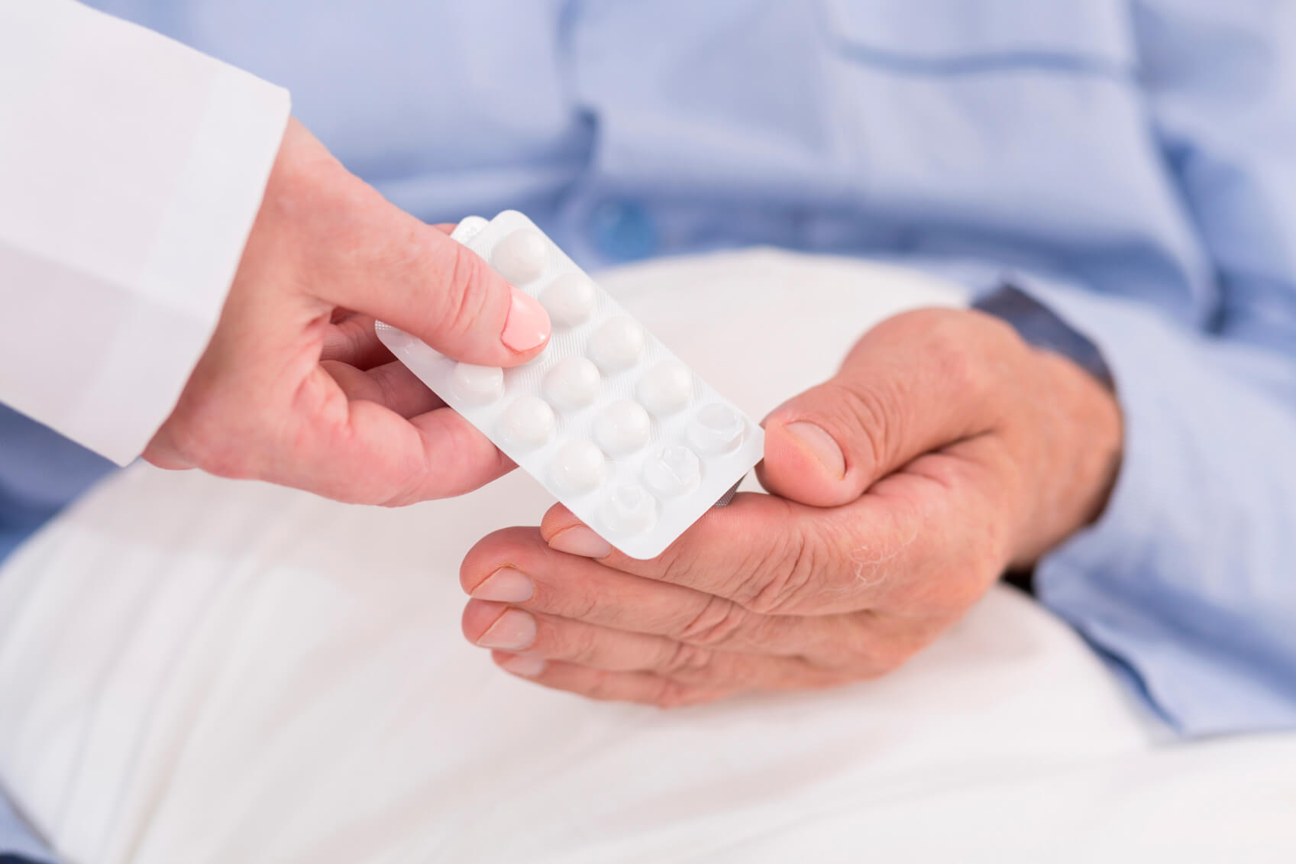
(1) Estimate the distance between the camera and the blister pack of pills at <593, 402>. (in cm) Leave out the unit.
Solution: 26.9
